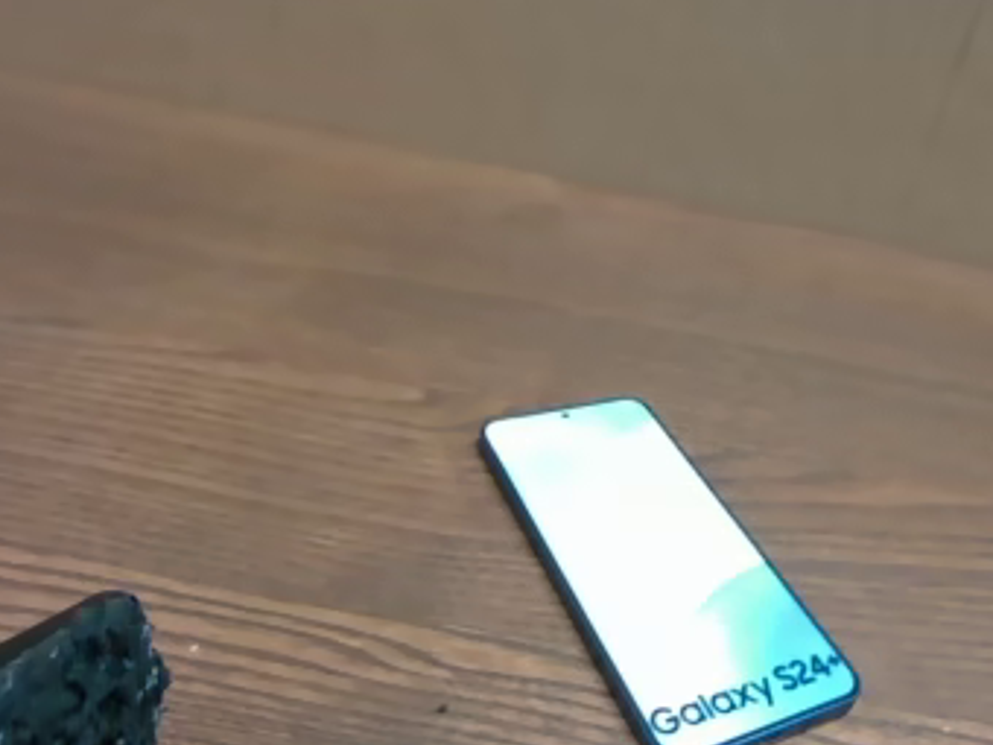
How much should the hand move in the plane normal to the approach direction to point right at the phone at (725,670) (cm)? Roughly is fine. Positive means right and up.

(3, -16)

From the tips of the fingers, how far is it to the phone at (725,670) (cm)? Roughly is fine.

21

